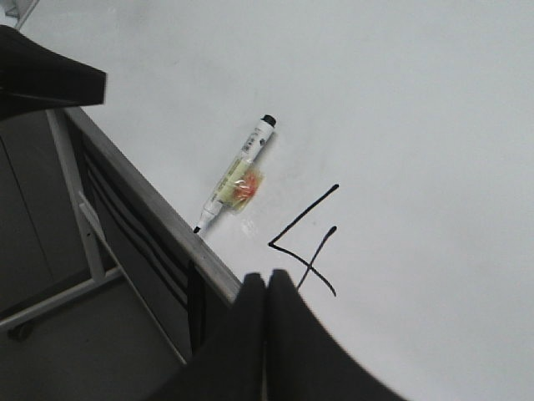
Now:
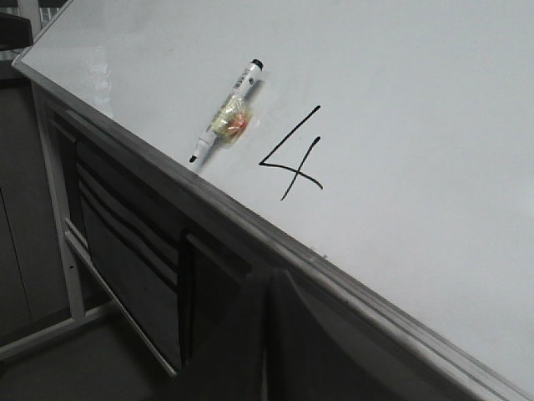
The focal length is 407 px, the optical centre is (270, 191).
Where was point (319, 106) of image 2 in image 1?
[337, 185]
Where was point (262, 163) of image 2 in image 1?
[271, 244]
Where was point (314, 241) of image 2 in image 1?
hidden
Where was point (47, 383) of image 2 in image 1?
[72, 339]
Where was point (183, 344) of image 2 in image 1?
[195, 351]
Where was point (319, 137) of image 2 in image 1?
[335, 227]
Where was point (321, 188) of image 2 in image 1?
[334, 294]
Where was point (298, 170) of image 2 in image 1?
[310, 264]
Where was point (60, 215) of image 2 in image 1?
[73, 187]
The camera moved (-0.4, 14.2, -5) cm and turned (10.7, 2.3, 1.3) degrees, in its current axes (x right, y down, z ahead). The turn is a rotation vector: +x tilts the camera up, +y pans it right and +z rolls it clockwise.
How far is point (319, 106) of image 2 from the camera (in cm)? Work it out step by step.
Same point in image 1: (337, 185)
Lens distortion: small
Without the rotation = (337, 185) rotated by (-10.7, -2.3, -1.3) degrees = (322, 260)
Parallax in y = 260 - 106 = 154 px
Pixels from centre = 260 - 191 = 69 px
Depth = (focal length * move down - pixels from centre * move ahead) / parallax = (407 * 14.2 - 69 * (-5)) / 154 = (5779.4 - (-345)) / 154 = 6124.4 / 154 = 39.8 cm
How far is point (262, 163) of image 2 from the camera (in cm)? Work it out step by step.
Same point in image 1: (271, 244)
Lens distortion: small
Without the rotation = (271, 244) rotated by (-10.7, -2.3, -1.3) degrees = (256, 324)
Parallax in y = 324 - 163 = 161 px
Pixels from centre = 324 - 191 = 133 px
Depth = (focal length * move down - pixels from centre * move ahead) / parallax = (407 * 14.2 - 133 * (-5)) / 161 = (5779.4 - (-665)) / 161 = 6444.4 / 161 = 40.0 cm
